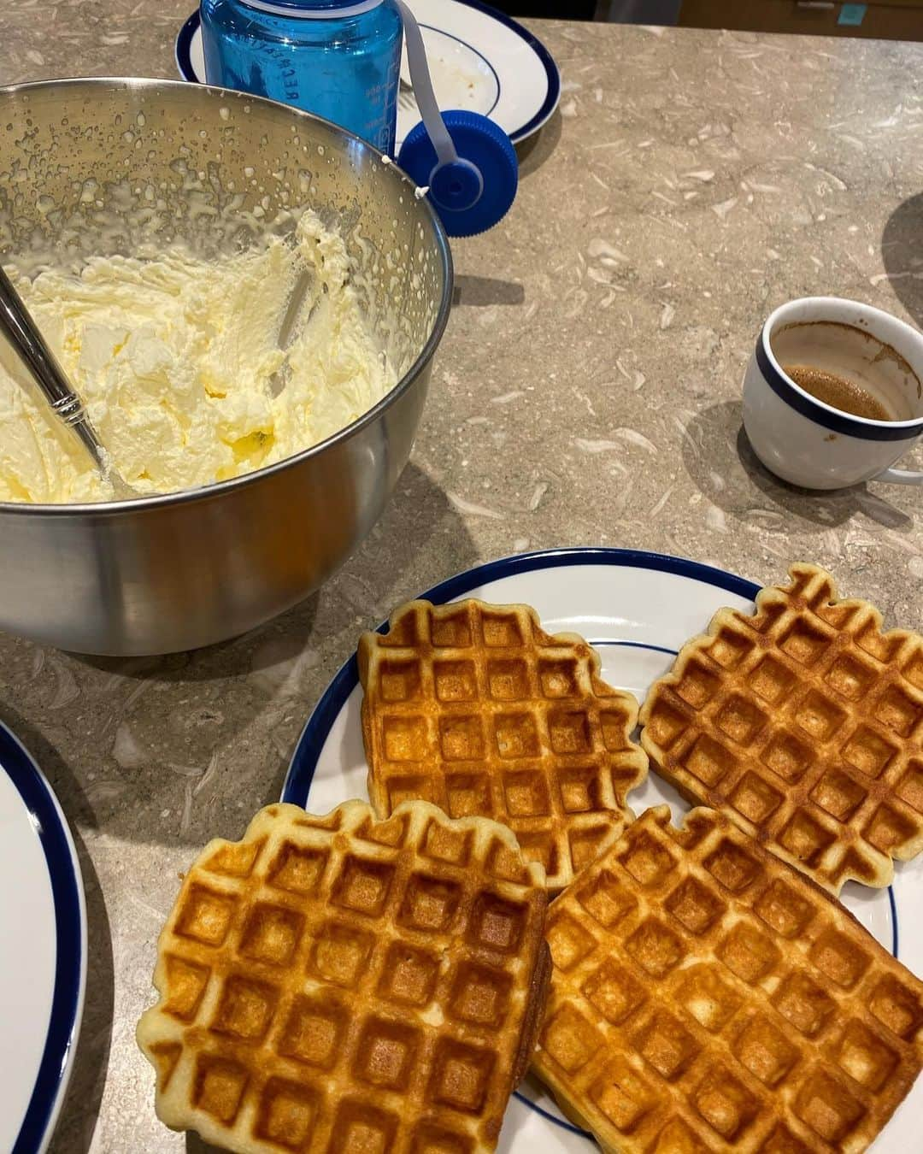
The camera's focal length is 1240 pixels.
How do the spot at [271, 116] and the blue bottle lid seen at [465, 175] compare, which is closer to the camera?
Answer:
The spot at [271, 116].
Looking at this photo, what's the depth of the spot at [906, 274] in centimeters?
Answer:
About 71.4cm.
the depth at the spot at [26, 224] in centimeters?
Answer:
About 51.2cm.
